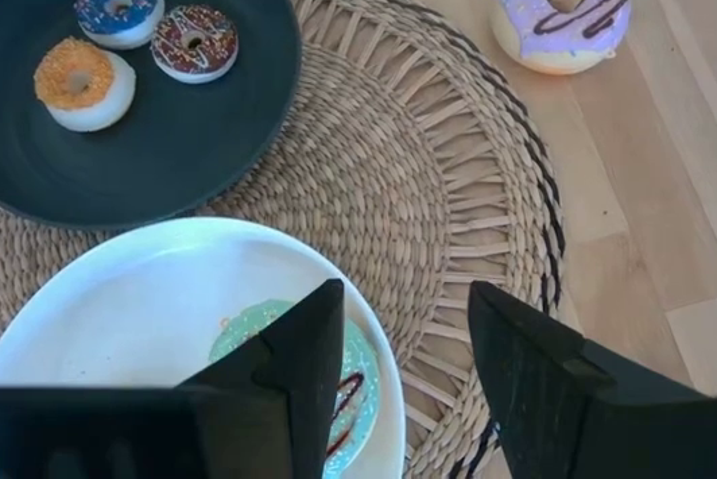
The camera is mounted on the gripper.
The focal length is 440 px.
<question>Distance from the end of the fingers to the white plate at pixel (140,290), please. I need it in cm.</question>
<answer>17.7</answer>
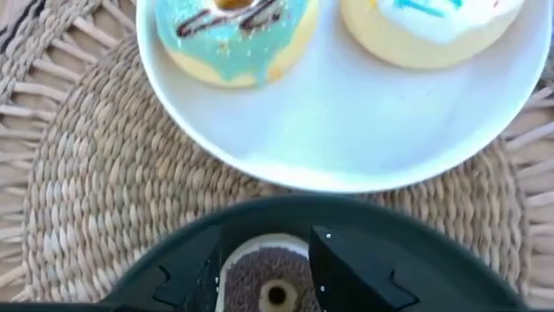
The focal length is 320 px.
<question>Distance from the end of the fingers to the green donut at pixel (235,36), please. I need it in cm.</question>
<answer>9.2</answer>
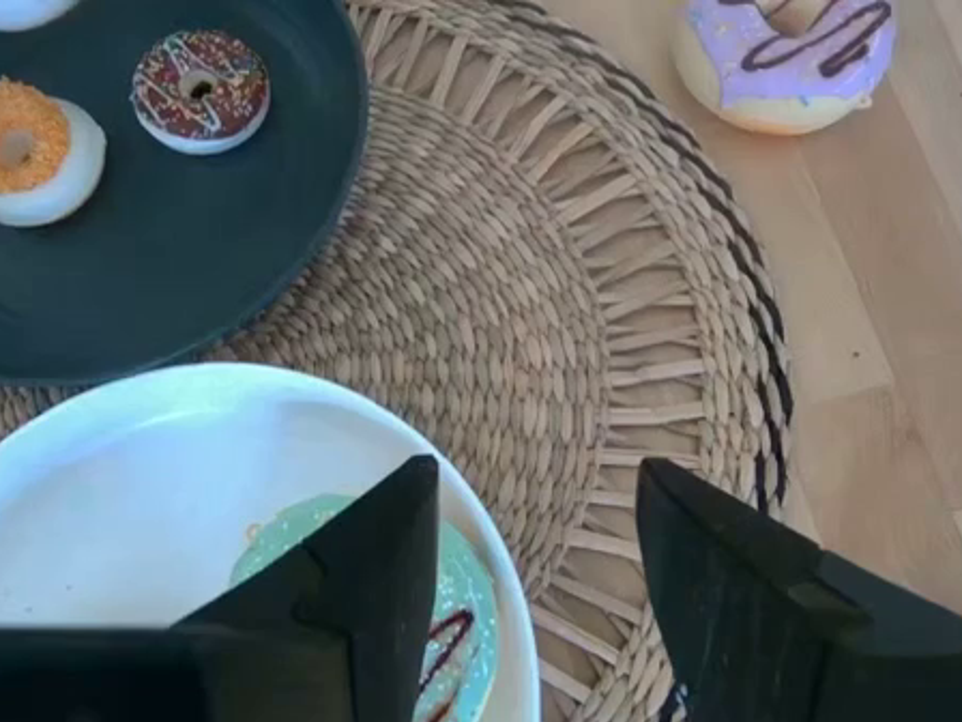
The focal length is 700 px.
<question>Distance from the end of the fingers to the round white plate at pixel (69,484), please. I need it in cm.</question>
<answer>18.8</answer>
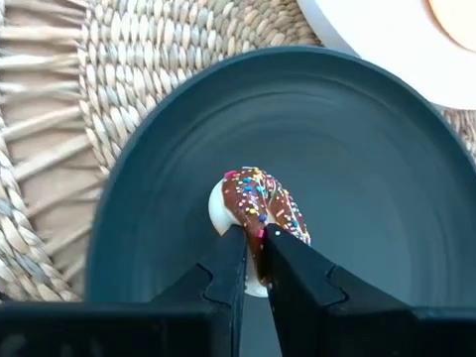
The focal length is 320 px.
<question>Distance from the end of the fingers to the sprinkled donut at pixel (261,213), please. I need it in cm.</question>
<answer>1.0</answer>
